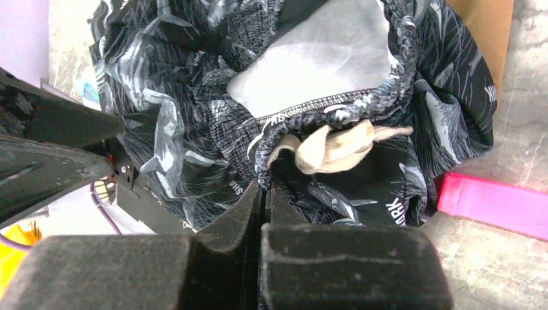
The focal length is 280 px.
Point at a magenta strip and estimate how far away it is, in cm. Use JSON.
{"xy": [497, 206], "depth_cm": 17.0}
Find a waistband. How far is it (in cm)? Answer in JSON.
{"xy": [338, 113], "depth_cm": 14.1}
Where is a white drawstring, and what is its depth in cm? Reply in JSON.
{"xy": [336, 147], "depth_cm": 14.5}
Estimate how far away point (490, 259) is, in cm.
18.3
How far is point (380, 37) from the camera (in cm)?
18.3
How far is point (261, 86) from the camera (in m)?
0.24
